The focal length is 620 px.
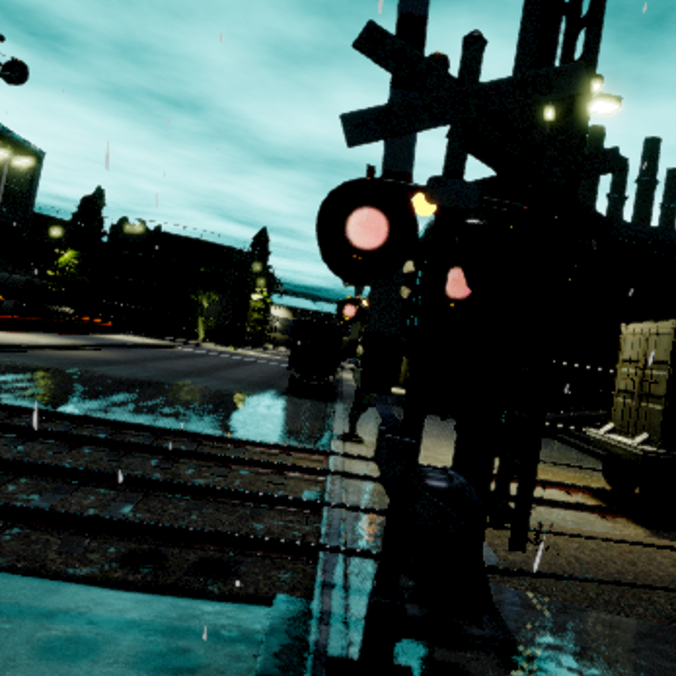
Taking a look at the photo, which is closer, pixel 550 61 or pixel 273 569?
pixel 550 61

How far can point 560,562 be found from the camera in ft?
28.1

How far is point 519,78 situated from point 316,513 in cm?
707

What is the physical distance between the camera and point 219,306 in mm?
78021

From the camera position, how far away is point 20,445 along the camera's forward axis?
1189 cm

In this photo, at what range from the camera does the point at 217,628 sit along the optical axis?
241 inches

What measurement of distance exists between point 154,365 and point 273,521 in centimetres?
2755

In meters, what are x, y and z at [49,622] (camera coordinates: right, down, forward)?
(-2.48, 2.48, 5.86)

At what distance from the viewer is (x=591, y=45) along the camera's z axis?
5.93 meters

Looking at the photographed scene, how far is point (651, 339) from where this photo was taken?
43.0 ft

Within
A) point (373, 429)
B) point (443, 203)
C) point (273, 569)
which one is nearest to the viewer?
point (443, 203)

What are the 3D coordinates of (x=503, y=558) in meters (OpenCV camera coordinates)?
(2.33, 3.02, 8.54)

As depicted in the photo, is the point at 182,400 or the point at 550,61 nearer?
the point at 550,61

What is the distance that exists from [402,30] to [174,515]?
22.9ft

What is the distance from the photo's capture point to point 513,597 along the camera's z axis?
23.4ft

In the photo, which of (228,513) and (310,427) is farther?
(310,427)

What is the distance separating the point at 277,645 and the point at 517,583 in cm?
326

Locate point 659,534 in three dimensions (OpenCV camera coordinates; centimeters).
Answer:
(626, 380, 1166)

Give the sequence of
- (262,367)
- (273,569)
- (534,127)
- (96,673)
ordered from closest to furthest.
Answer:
1. (96,673)
2. (534,127)
3. (273,569)
4. (262,367)

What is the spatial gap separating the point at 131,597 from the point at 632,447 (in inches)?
393

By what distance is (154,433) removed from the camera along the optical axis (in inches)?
562

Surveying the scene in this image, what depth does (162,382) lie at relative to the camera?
27.0m

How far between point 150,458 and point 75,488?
270 centimetres
